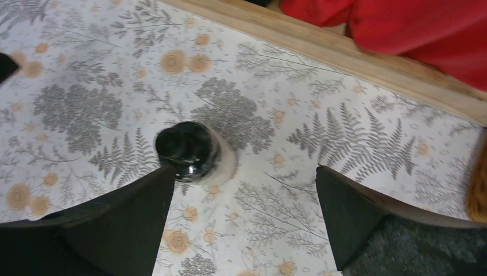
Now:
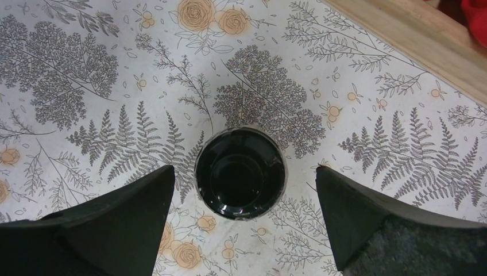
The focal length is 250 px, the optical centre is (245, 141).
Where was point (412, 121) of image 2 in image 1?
[342, 113]
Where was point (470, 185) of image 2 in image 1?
[402, 158]
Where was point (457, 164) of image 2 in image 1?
[387, 142]
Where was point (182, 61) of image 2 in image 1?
[165, 96]
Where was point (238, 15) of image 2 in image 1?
[201, 59]
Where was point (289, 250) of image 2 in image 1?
[257, 230]
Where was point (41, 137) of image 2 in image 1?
[71, 162]
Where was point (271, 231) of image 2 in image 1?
[241, 215]
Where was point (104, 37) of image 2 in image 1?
[113, 88]
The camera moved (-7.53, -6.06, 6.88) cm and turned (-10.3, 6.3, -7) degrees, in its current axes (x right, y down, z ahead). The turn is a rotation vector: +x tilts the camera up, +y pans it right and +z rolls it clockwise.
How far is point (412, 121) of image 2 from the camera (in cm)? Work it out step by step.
In image 1: (342, 113)
Lens distortion: small
Without the rotation = (342, 113) rotated by (10.3, -6.3, 7) degrees = (319, 79)
Parallax in x = 319 - 412 = -93 px
Pixels from centre = 319 - 245 = 74 px
Depth = (focal length · move right - pixels from centre · move ahead) / parallax = (250 · (-7.53) - 74 · 6.88) / (-93) = (-1882.5 - 509.12) / (-93) = -2391.62 / (-93) = 25.7 cm
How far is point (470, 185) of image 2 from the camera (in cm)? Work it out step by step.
In image 1: (402, 158)
Lens distortion: small
Without the rotation = (402, 158) rotated by (10.3, -6.3, 7) degrees = (365, 130)
Parallax in x = 365 - 470 = -105 px
Pixels from centre = 365 - 245 = 120 px
Depth = (focal length · move right - pixels from centre · move ahead) / parallax = (250 · (-7.53) - 120 · 6.88) / (-105) = (-1882.5 - 825.6) / (-105) = -2708.1 / (-105) = 25.8 cm
